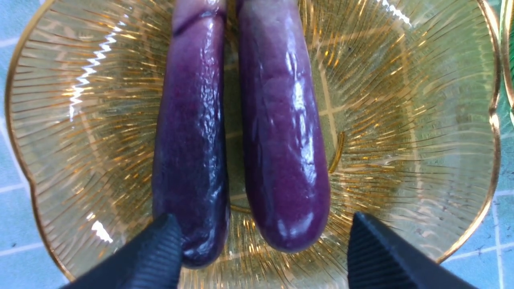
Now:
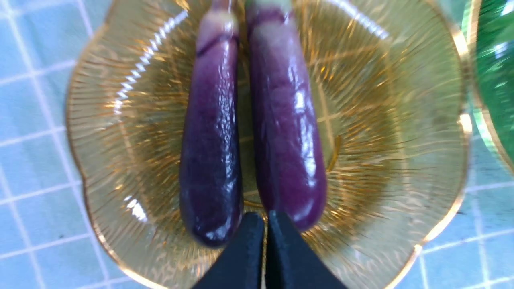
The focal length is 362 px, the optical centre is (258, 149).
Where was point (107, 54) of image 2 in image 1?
[61, 31]
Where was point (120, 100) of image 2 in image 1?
[80, 87]
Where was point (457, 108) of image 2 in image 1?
[488, 107]
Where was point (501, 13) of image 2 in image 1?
out of view
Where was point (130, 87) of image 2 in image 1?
[92, 71]
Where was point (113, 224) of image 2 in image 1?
[75, 233]
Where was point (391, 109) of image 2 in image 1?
[405, 103]
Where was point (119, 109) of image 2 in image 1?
[80, 97]
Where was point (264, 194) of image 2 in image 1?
[254, 206]
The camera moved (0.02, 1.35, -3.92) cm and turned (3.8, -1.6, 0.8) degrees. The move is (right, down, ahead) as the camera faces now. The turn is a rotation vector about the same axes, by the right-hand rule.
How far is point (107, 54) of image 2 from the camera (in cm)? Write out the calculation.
Same point in image 1: (61, 31)
Lens distortion: small
Without the rotation = (61, 31) rotated by (-3.8, 1.6, -0.8) degrees = (76, 61)
Parallax in x = 76 - 107 = -31 px
Pixels from centre = 76 - 258 = -182 px
Depth = (focal length * move right - pixels from centre * move ahead) / parallax = (362 * 0.02 - (-182) * (-3.92)) / (-31) = (7.24 - 713.44) / (-31) = -706.2 / (-31) = 22.8 cm
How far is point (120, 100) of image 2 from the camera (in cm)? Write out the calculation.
Same point in image 1: (80, 87)
Lens distortion: small
Without the rotation = (80, 87) rotated by (-3.8, 1.6, -0.8) degrees = (93, 114)
Parallax in x = 93 - 120 = -27 px
Pixels from centre = 93 - 258 = -165 px
Depth = (focal length * move right - pixels from centre * move ahead) / parallax = (362 * 0.02 - (-165) * (-3.92)) / (-27) = (7.24 - 646.8) / (-27) = -639.56 / (-27) = 23.7 cm
